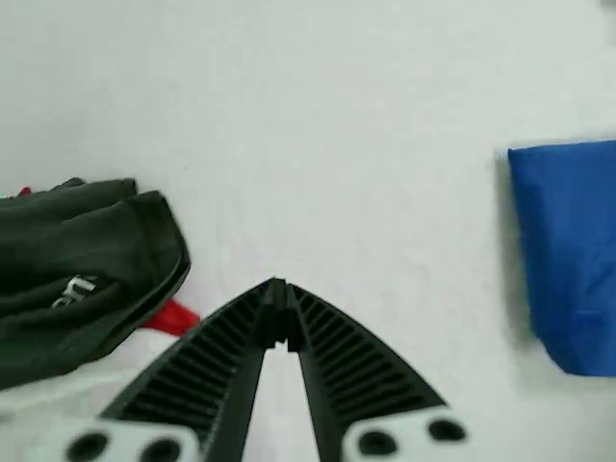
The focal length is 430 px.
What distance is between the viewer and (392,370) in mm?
91

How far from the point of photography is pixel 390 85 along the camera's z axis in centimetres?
30.3

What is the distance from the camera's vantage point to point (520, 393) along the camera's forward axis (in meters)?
0.28

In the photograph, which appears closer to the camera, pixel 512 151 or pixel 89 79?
pixel 512 151

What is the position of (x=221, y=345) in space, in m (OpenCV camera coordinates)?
(-0.020, 0.027, 0.102)

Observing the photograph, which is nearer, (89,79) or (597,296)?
(597,296)

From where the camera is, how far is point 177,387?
0.09 metres

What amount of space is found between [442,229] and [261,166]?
5.23 inches

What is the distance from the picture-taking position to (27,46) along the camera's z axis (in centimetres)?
33.9

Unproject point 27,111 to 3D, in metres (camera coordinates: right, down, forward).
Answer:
(-0.216, -0.093, 0.336)

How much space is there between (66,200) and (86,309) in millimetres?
75

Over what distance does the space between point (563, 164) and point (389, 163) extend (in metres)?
0.11

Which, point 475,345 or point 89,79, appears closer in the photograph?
point 475,345

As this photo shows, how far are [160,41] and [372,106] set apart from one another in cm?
16.6

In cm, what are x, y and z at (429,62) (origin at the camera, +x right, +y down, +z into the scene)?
(8.4, -11.7, 30.1)

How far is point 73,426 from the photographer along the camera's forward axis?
7.3 centimetres

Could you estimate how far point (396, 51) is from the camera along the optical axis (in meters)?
0.30

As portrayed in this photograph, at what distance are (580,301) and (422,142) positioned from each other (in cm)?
14.1

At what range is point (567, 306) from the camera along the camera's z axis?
27.1cm

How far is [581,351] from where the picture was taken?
0.877ft
